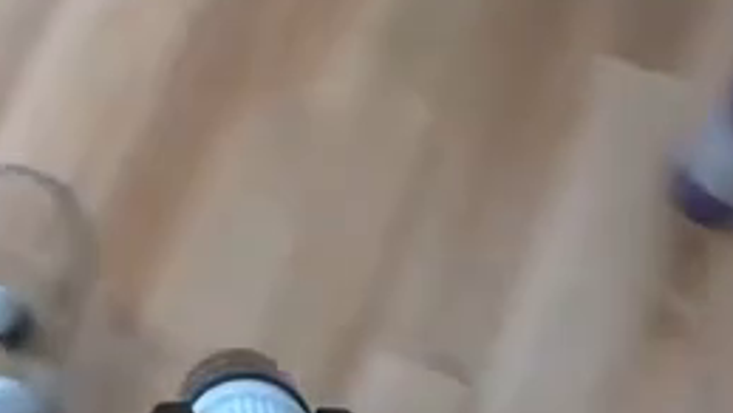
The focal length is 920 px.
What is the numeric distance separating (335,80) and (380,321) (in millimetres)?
103

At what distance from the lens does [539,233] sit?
1.206ft

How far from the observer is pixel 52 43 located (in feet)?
1.298

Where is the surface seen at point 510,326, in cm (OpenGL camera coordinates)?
(5.2, -4.6, -35.5)

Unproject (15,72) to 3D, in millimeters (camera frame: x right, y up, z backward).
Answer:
(-154, 60, -390)

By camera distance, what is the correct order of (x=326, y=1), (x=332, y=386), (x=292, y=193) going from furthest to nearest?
(x=326, y=1), (x=292, y=193), (x=332, y=386)

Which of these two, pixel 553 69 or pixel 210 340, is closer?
pixel 210 340

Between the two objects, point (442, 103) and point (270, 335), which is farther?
point (442, 103)

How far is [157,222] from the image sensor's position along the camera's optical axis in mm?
366

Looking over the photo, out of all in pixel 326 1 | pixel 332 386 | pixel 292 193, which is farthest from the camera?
pixel 326 1

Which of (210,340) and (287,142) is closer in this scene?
(210,340)

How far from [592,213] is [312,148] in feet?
0.360

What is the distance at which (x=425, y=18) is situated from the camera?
0.399 metres

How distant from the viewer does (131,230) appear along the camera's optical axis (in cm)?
36.4

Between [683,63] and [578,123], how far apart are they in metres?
0.047

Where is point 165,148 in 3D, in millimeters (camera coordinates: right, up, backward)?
(-84, 24, -378)

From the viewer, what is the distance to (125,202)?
1.209ft

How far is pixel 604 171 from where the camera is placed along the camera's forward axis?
0.375m

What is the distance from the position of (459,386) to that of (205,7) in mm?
193

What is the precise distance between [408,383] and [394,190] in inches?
3.01

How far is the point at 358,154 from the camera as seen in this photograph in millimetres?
377

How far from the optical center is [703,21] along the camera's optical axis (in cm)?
39.9

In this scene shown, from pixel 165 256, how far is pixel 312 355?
7.1cm
